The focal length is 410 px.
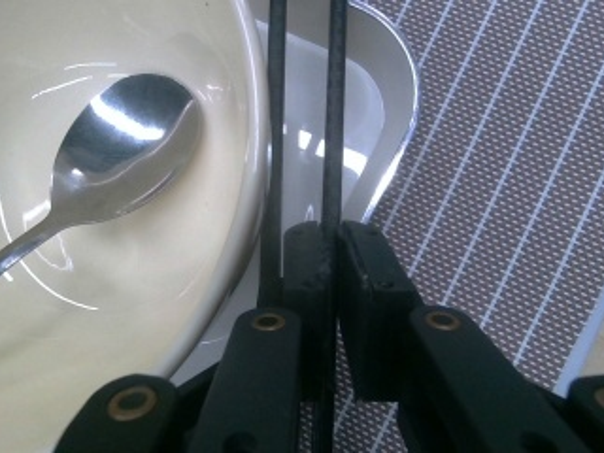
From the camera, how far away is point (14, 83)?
11.9 cm

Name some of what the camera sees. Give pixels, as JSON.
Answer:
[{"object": "thin black chopstick", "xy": [333, 114]}]

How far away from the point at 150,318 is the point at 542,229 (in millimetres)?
123

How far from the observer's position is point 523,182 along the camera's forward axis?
0.13 m

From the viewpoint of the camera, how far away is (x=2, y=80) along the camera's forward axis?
0.12 metres

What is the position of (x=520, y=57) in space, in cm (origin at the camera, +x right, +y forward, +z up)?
(7.0, 13.3, 5.5)

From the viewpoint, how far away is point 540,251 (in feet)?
0.42

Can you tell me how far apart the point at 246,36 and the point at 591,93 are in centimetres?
12.2

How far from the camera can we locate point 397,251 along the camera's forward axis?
0.13 m

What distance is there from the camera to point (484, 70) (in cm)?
13.4

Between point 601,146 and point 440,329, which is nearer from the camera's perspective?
point 440,329

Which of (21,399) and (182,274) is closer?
(21,399)

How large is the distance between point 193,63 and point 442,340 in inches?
3.81

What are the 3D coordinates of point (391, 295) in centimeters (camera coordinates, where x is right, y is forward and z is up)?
(1.6, 7.3, -1.2)

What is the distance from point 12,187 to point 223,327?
0.259 ft

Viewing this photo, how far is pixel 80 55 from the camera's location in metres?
0.12

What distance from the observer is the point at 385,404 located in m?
0.12

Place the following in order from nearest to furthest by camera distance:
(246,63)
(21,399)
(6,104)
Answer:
1. (246,63)
2. (21,399)
3. (6,104)
